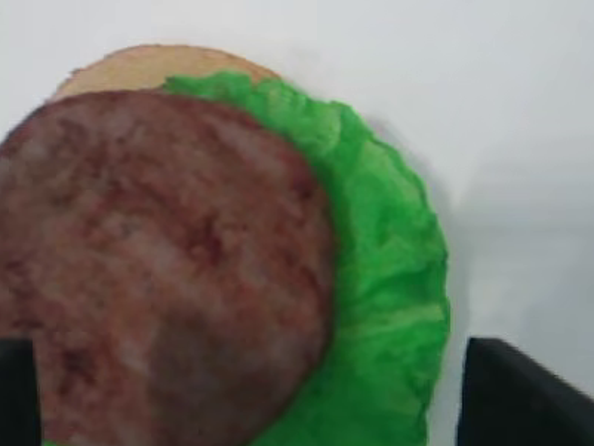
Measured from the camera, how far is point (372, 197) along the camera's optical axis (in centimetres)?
17.0

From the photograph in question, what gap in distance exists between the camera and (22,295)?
159 millimetres

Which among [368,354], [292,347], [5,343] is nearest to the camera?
[5,343]

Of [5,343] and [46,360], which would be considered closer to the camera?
[5,343]

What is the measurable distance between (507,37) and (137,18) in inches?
3.89

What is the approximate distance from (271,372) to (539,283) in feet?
0.252

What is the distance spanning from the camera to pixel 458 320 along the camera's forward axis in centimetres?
19.1

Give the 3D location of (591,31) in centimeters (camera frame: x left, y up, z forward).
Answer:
(-7.1, 4.6, 18.1)

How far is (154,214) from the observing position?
0.152 m

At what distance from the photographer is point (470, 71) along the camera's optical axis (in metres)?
0.187

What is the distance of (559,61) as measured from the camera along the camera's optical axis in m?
0.183

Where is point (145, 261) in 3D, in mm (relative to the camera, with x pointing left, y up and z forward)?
(32, -8, 152)

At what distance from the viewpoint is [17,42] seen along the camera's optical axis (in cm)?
20.9

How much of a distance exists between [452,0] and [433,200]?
0.050 metres

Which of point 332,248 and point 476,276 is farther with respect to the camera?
point 476,276

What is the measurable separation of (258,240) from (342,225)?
0.028 metres

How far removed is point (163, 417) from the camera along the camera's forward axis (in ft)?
0.503

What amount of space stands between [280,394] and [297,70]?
8.8cm

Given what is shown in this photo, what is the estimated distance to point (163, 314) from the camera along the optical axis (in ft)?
0.497

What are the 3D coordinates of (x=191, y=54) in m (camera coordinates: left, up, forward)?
(0.027, 0.043, 0.182)

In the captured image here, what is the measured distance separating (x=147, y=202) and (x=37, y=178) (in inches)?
1.04

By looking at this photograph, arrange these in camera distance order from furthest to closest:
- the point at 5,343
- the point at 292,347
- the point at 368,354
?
the point at 368,354, the point at 292,347, the point at 5,343
